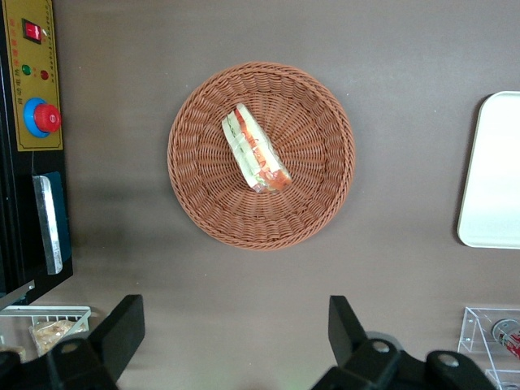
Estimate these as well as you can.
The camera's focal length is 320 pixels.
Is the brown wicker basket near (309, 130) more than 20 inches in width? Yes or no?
no

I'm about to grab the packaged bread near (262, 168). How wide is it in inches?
2.2 inches

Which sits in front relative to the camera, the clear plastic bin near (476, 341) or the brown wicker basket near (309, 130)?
the brown wicker basket

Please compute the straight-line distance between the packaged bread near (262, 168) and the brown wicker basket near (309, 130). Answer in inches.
5.6 inches

